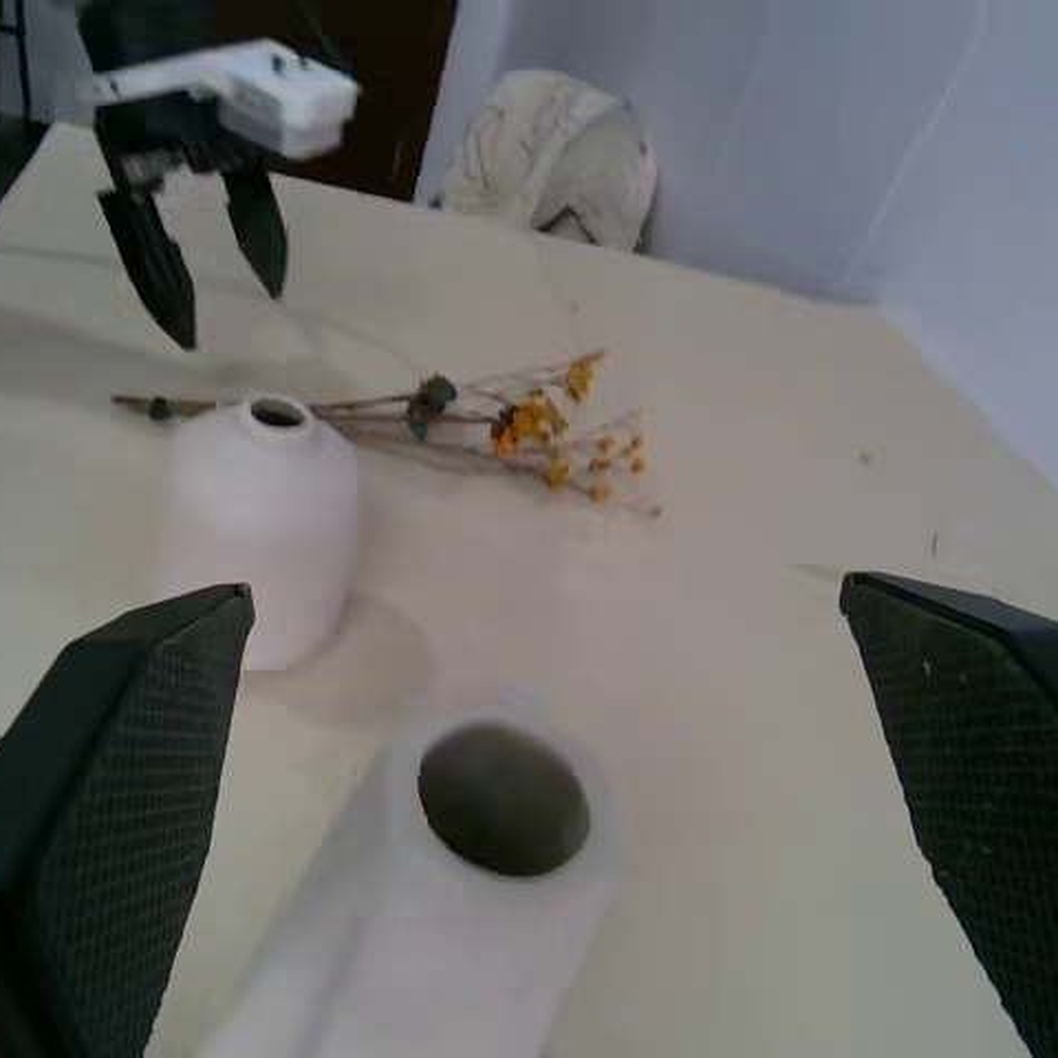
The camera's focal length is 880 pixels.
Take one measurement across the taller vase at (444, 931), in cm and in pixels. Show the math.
True size ≈ 5.3 cm
Endpoints: (316, 855), (560, 1000)
Size in the image = √((560 − 316)² + (1000 − 855)²) = 284 px
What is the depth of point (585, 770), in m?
0.158
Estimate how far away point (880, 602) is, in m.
0.097
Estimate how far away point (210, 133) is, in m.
0.342
